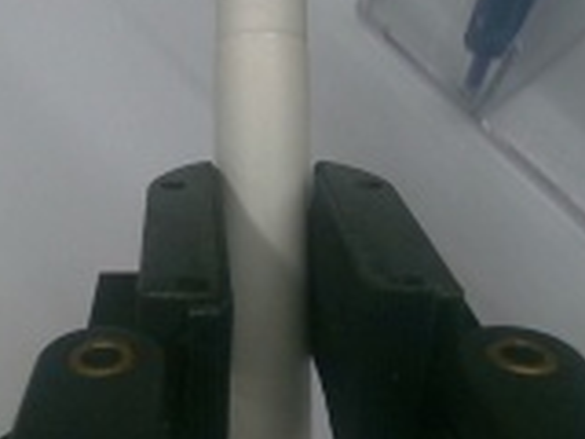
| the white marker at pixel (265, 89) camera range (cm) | 8.7 |
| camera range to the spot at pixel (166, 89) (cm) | 19.2 |
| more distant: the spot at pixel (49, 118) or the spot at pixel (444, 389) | spot at pixel (49, 118) |
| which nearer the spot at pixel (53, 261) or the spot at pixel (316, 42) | spot at pixel (53, 261) |
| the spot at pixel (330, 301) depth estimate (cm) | 8.4 |
